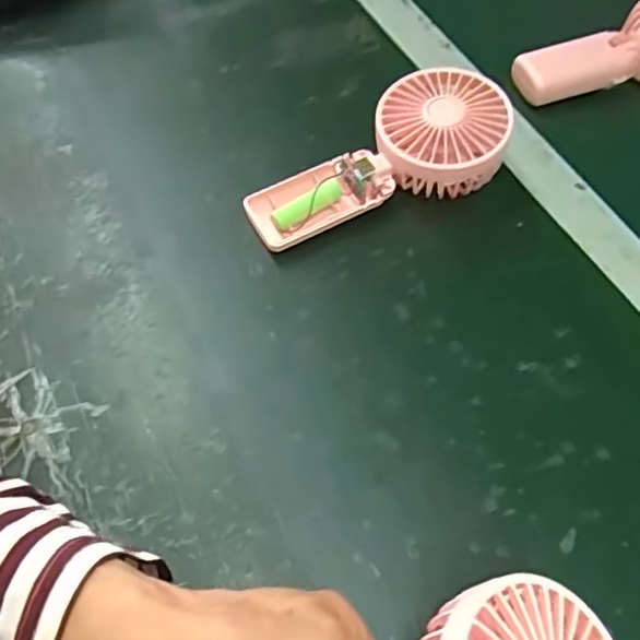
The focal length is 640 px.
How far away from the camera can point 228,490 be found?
33.5 centimetres

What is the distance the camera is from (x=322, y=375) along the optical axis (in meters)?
0.37

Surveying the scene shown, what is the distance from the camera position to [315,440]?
353 millimetres

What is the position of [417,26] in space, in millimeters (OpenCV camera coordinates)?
(81, -244, 535)

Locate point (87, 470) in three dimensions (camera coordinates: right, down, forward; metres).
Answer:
(-0.122, 0.079, 0.339)

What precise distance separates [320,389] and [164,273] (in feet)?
0.41

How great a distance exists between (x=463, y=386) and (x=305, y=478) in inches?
4.20

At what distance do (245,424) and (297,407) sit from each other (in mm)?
31

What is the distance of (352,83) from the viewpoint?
1.649 ft

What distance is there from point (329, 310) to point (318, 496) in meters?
0.12

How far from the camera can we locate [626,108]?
0.54 m

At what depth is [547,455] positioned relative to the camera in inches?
13.83

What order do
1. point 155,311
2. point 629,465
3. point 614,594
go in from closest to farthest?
point 614,594, point 629,465, point 155,311

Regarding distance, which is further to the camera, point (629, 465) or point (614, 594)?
point (629, 465)

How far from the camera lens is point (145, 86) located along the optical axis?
0.49 metres

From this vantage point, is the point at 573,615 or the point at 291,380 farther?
the point at 291,380

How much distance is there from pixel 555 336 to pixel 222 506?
22.1 centimetres

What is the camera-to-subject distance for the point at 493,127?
415 mm

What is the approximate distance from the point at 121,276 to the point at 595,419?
29.5cm

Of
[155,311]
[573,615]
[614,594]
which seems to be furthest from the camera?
[155,311]

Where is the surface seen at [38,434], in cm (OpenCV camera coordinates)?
(-15.2, 6.2, 34.7)

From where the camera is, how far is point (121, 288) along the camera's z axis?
397mm
